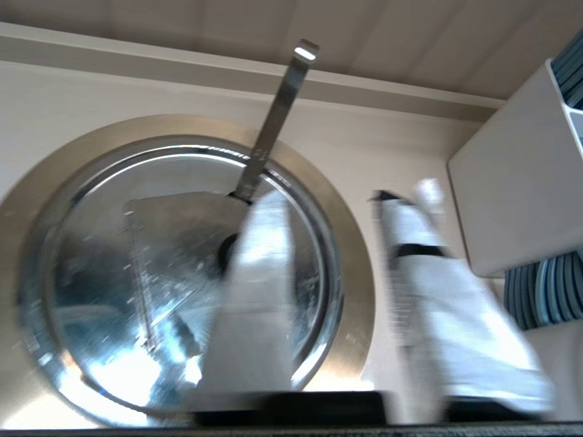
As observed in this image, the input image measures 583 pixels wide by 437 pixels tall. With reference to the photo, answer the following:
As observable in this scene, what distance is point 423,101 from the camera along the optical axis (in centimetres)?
44.7

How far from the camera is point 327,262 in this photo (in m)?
0.351

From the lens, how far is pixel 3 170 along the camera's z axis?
309 millimetres

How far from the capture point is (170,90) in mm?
380

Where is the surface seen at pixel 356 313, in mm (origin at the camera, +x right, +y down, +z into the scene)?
(57, 83, 342)

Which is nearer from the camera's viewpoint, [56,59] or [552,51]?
[56,59]

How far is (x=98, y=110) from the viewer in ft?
1.151

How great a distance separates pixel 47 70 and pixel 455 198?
0.419 m

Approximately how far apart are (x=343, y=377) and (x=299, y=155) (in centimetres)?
20.8

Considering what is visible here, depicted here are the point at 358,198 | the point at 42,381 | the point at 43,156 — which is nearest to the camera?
the point at 42,381

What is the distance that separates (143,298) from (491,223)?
32.1 cm

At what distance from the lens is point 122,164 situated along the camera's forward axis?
0.331 m

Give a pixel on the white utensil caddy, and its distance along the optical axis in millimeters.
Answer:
(526, 194), 335 millimeters

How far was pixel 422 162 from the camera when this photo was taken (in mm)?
437

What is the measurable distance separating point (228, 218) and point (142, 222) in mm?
68

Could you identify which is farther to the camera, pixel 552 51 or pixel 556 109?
pixel 552 51

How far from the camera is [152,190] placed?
329 millimetres

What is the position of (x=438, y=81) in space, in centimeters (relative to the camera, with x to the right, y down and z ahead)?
(17.6, -16.4, 46.1)
